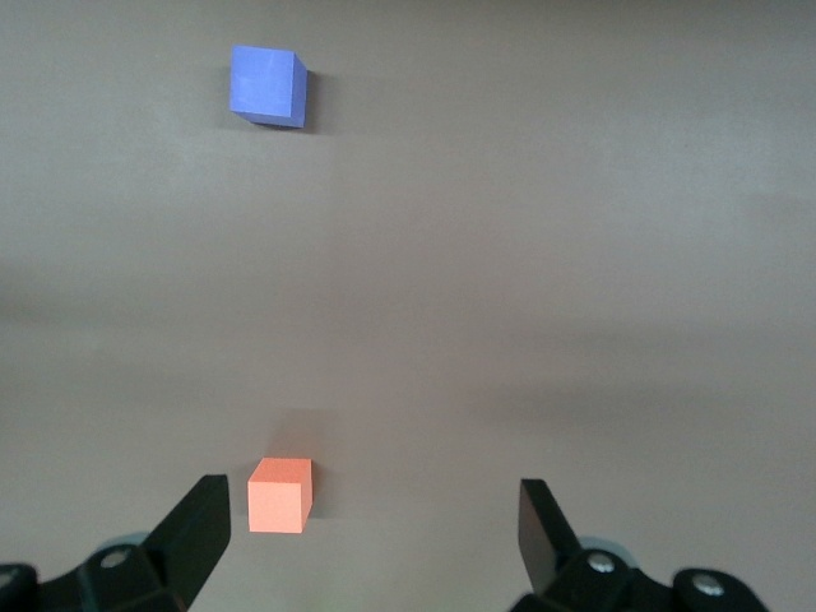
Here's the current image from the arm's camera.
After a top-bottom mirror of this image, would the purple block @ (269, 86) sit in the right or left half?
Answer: left
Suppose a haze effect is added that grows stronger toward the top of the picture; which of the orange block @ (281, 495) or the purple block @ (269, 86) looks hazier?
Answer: the purple block
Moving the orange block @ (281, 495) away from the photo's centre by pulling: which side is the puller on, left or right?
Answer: left
